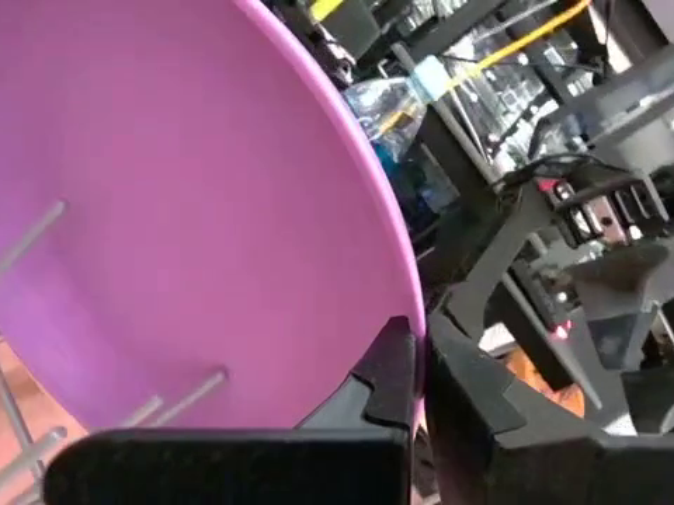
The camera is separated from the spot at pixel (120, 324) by 16.5 centimetres.
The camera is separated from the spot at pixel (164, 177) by 13.8 centimetres.
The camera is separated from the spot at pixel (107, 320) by 16.6 centimetres.
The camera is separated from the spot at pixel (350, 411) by 6.2 centimetres.
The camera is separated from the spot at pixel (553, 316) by 84.8 centimetres.
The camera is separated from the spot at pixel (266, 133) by 11.6 centimetres.
